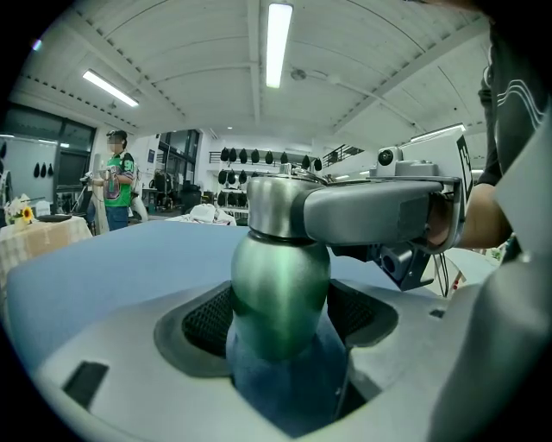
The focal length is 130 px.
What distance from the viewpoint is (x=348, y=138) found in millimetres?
2959

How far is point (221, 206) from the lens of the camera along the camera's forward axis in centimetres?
239.7

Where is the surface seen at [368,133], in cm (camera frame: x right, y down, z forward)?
(237.0, -224.1, 263.3)

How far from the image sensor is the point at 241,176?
232.8cm

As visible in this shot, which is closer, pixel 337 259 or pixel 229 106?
pixel 337 259

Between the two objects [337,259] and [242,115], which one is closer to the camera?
[337,259]

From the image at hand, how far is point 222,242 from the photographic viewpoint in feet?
1.115

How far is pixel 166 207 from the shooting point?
13.179 feet

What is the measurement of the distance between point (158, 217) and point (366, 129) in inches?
229.67

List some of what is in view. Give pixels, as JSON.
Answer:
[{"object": "green metal bottle", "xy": [280, 293]}]

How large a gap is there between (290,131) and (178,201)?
499.0cm

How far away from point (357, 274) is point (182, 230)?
529 mm

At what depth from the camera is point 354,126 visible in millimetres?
2522

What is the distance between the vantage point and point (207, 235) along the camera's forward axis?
383 millimetres

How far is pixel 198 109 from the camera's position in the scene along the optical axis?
2.166 m

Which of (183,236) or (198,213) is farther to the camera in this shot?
(198,213)

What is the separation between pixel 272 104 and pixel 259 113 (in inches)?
13.03

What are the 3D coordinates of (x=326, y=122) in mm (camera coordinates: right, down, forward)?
(1175, -2354, 2629)
